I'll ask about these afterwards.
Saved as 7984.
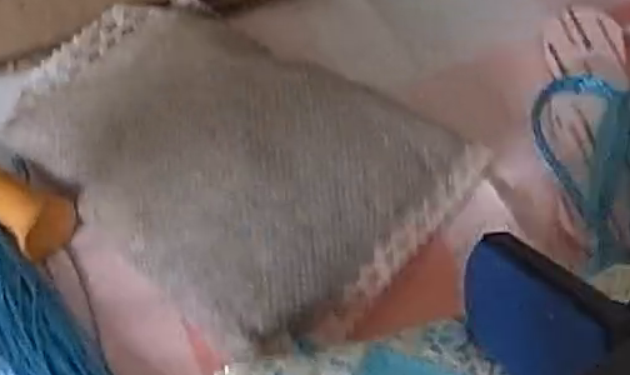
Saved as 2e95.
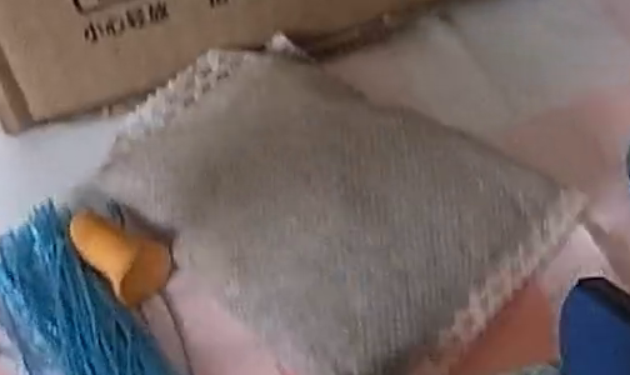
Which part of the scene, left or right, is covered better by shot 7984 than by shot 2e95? right
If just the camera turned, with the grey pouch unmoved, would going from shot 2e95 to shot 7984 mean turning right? yes
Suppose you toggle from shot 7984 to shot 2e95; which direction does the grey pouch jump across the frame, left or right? right
